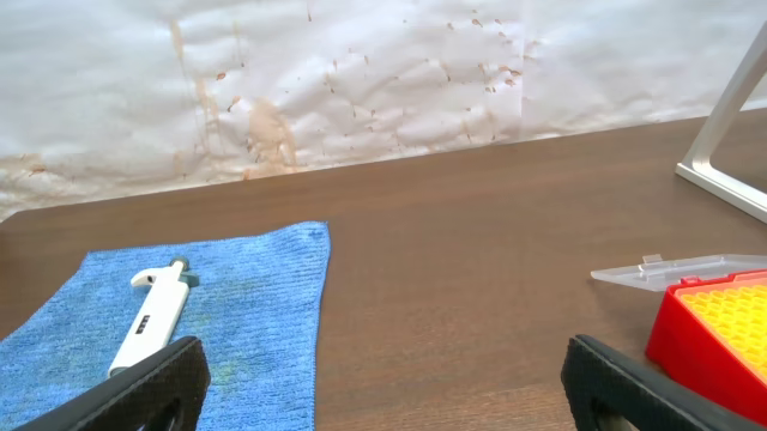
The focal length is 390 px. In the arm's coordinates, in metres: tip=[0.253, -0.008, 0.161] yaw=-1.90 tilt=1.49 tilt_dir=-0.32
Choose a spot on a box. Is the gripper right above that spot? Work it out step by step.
Box: pixel (719, 335)
Where the gripper would land: below the picture
Offset right in the picture ≈ 0.172 m
Offset up in the picture ≈ 0.096 m
Picture right, in the arm's axes = (cos(yaw), sin(yaw)) = (cos(-1.90), sin(-1.90)) = (-0.323, -0.946)
Picture up, in the arm's axes = (-sin(yaw), cos(yaw)) = (0.946, -0.323)
Move = offset right × picture right + offset up × picture up = 0.172 × (-0.323, -0.946) + 0.096 × (0.946, -0.323) = (0.035, -0.194) m
Goal = tip + move = (0.253, -0.008) + (0.035, -0.194) = (0.288, -0.202) m
Length of the move = √(0.035² + (-0.194)²) = 0.197 m
Lined up (within 0.02 m)? 0.197 ≥ 0.02, so no
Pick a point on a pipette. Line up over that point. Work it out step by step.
Pipette: pixel (152, 317)
Where the gripper would land: below the picture
Offset right in the picture ≈ -0.221 m
Offset up in the picture ≈ 0.162 m
Picture right, in the arm's axes = (cos(yaw), sin(yaw)) = (cos(-1.90), sin(-1.90)) = (-0.323, -0.946)
Picture up, in the arm's axes = (-sin(yaw), cos(yaw)) = (0.946, -0.323)
Move = offset right × picture right + offset up × picture up = -0.221 × (-0.323, -0.946) + 0.162 × (0.946, -0.323) = (0.225, 0.157) m
Goal = tip + move = (0.253, -0.008) + (0.225, 0.157) = (0.478, 0.149) m
Length of the move = √(0.225² + 0.157²) = 0.274 m
Lined up to begin with (within 0.02 m)? 0.274 ≥ 0.02, so no
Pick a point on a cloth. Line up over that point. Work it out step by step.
Cloth: pixel (259, 298)
Where the gripper would land: below the picture
Offset right in the picture ≈ -0.143 m
Offset up in the picture ≈ 0.201 m
Picture right, in the arm's axes = (cos(yaw), sin(yaw)) = (cos(-1.90), sin(-1.90)) = (-0.323, -0.946)
Picture up, in the arm's axes = (-sin(yaw), cos(yaw)) = (0.946, -0.323)
Move = offset right × picture right + offset up × picture up = -0.143 × (-0.323, -0.946) + 0.201 × (0.946, -0.323) = (0.236, 0.070) m
Goal = tip + move = (0.253, -0.008) + (0.236, 0.070) = (0.489, 0.062) m
Length of the move = √(0.236² + 0.070²) = 0.246 m
Lined up to begin with (within 0.02 m)? 0.246 ≥ 0.02, so no
